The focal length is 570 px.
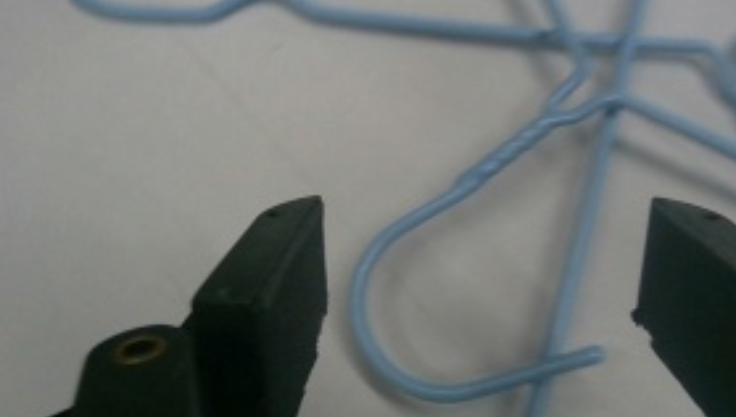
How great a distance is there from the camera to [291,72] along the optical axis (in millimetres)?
184

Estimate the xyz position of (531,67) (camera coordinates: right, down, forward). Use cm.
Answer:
(5.3, -4.5, 17.9)

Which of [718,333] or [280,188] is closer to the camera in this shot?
[718,333]

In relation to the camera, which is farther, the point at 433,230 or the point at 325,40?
the point at 325,40

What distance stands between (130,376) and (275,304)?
0.058 ft

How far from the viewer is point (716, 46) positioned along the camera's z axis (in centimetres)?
17.8

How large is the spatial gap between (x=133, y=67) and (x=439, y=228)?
0.356ft

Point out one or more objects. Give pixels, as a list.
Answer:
- blue hanger hook (426,291)

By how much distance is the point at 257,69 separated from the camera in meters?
0.18

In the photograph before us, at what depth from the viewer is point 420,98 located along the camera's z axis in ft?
0.58

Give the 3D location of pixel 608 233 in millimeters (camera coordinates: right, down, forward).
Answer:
(70, 7, 159)

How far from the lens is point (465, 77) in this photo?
17.9 centimetres

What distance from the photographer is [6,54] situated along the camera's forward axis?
0.19 m

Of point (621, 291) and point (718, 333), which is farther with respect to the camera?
point (621, 291)

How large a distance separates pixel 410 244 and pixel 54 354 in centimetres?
9.8

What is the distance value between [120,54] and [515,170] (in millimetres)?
129

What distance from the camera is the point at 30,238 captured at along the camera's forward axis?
0.556 feet

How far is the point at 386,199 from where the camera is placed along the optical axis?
167 mm
